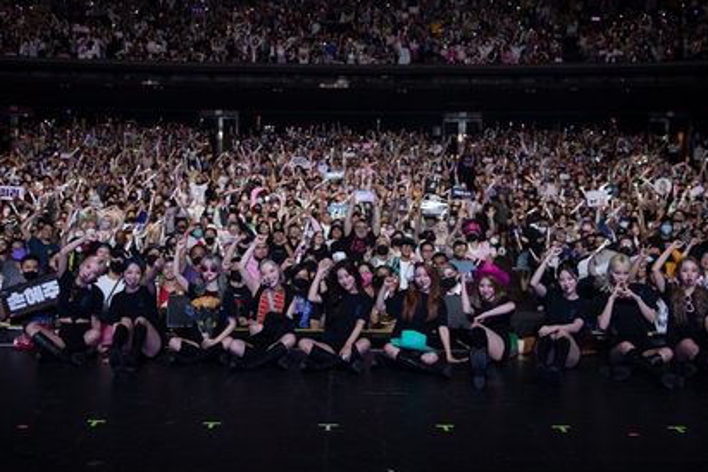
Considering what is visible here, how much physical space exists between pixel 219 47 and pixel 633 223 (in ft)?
49.0

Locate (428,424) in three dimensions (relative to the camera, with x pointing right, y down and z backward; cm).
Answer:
(61, 156, -645)

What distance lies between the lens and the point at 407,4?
2590 centimetres

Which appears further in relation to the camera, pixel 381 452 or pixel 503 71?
pixel 503 71

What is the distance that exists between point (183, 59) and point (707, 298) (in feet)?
61.2

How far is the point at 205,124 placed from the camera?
25.9 m

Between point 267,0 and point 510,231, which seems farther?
point 267,0

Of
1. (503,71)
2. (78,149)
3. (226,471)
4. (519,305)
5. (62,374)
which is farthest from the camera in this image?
(503,71)

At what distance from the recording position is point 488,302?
7985mm

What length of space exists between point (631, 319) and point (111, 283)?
18.9ft

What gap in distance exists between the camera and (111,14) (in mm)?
24948

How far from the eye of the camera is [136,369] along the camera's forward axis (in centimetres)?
797

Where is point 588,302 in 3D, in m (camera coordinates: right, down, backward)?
(2.41, 0.68, -8.06)

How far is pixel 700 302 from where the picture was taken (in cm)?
777

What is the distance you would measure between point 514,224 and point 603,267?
346 centimetres

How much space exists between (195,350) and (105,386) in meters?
1.09

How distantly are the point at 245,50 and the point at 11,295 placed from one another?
16.4 meters

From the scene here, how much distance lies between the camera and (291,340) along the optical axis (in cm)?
806

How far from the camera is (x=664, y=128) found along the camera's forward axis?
83.6 feet

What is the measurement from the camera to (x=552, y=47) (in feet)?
77.5

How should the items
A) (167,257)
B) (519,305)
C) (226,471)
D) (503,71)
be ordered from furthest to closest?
(503,71), (519,305), (167,257), (226,471)

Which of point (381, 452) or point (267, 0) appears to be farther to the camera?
point (267, 0)

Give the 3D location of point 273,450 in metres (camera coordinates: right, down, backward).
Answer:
(-0.61, 1.61, -5.82)
